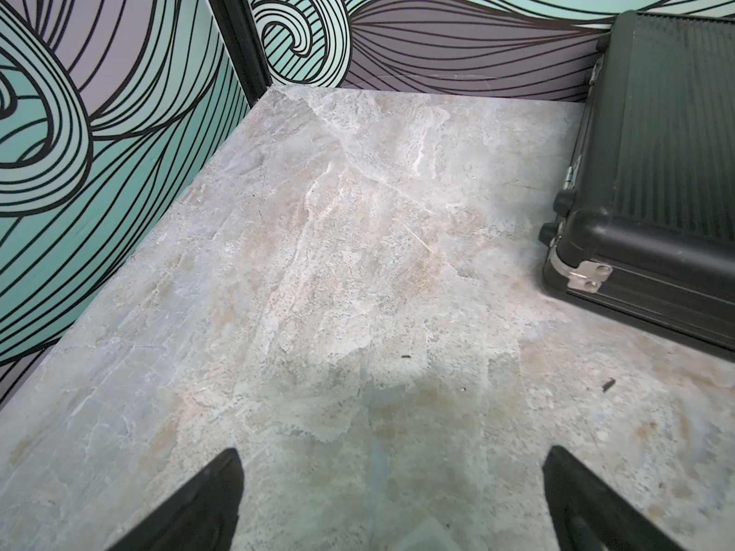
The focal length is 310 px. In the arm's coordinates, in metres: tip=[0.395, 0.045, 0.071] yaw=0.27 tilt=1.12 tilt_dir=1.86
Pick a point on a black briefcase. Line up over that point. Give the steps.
Black briefcase: at (720, 167)
Spot straight below the gripper: (400, 483)
Error right in the picture ≈ 0.183 m
Error up in the picture ≈ 0.132 m
Picture right, in the arm's axes = (cos(yaw), sin(yaw)) = (cos(0.27), sin(0.27)) = (0.964, 0.267)
Picture up, in the arm's axes = (-sin(yaw), cos(yaw)) = (-0.267, 0.964)
Move = error right × picture right + error up × picture up = 0.183 × (0.964, 0.267) + 0.132 × (-0.267, 0.964) = (0.141, 0.176) m
Target = tip + move = (0.395, 0.045) + (0.141, 0.176) = (0.536, 0.221) m
Distance to move = √(0.141² + 0.176²) = 0.226 m
Lined up before the move (within 0.02 m)? 0.226 ≥ 0.02, so no
